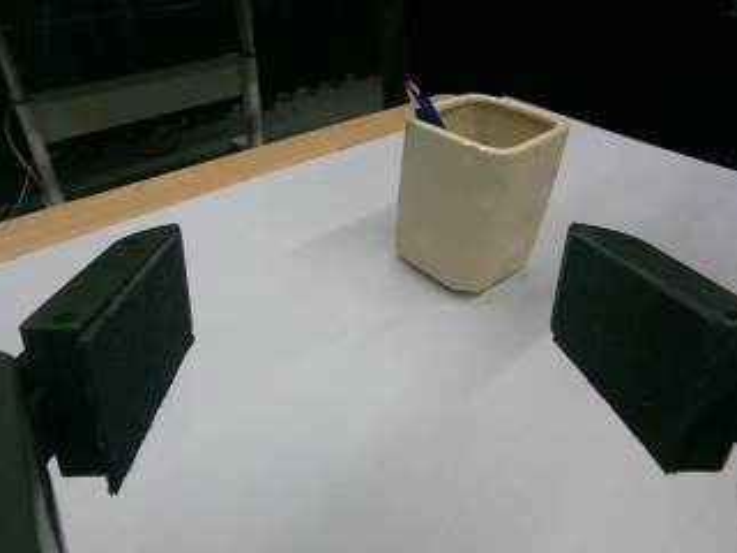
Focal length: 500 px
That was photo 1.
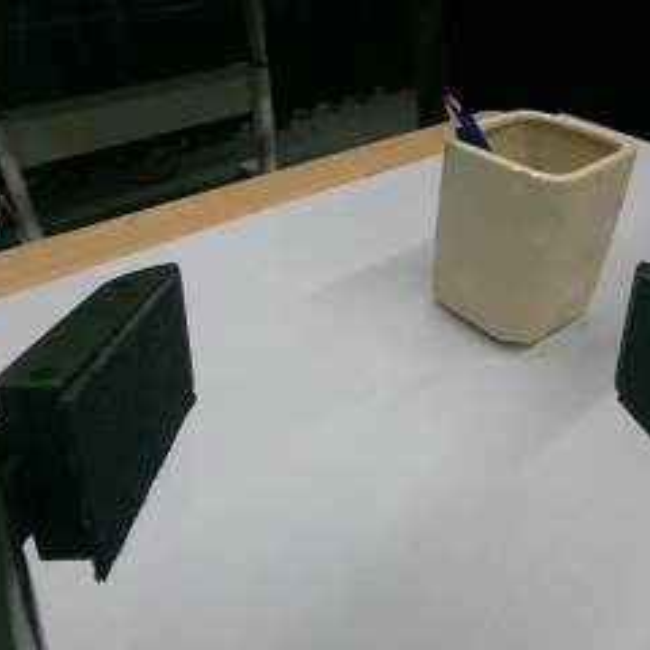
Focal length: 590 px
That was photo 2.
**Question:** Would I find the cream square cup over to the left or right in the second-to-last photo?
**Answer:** right

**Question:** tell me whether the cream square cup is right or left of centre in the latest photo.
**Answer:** right

